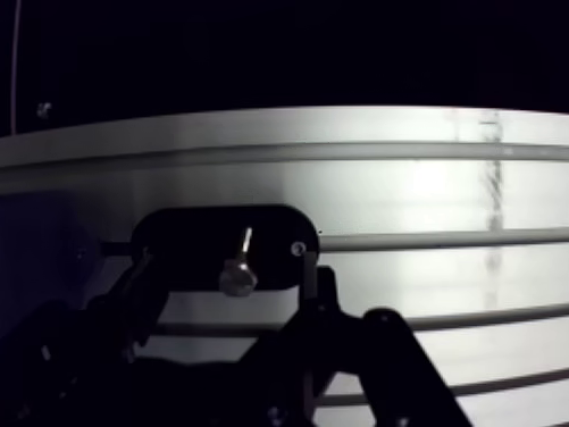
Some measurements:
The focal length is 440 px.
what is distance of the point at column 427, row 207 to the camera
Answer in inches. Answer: 9.0 inches.
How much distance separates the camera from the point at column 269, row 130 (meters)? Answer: 0.228 meters.
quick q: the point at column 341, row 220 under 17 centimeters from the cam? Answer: Nope.
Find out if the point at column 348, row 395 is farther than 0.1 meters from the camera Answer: Yep.
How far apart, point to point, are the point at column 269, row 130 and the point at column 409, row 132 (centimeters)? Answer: 7.4 centimeters.
